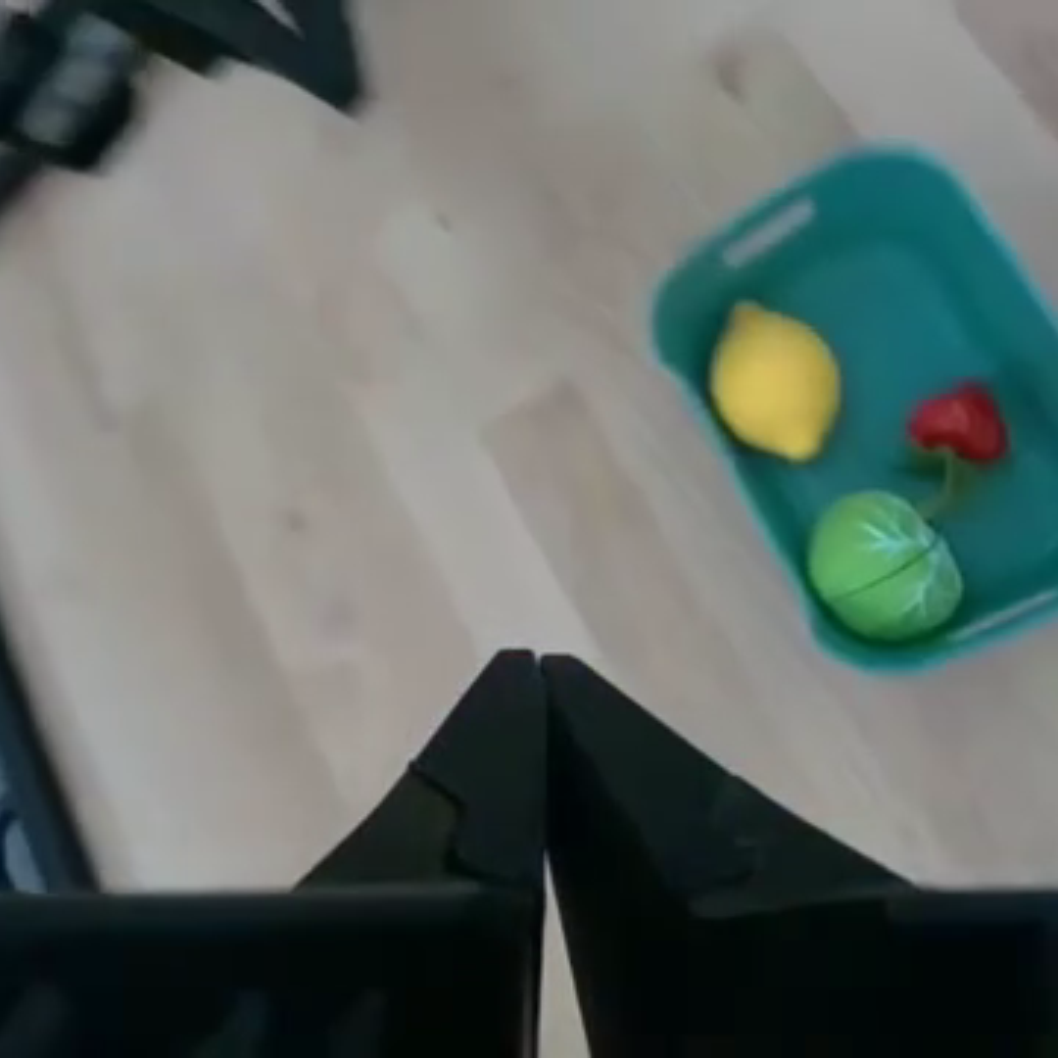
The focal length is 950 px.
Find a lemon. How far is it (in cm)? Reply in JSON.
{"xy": [777, 383], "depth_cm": 31.0}
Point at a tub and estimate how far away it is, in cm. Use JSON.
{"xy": [1050, 442], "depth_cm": 30.9}
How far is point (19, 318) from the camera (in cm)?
52.6
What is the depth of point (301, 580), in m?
0.44
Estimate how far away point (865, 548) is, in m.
0.30
